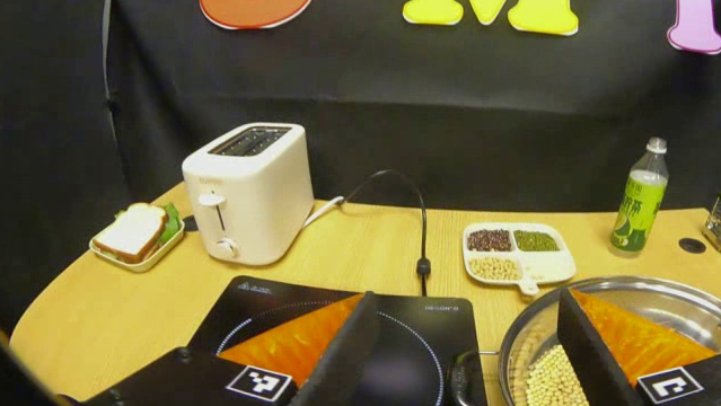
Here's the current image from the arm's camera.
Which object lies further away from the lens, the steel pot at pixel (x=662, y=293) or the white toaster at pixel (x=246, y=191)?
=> The white toaster
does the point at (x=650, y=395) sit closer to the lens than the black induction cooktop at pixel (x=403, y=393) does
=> Yes
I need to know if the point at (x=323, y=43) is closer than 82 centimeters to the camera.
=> Yes
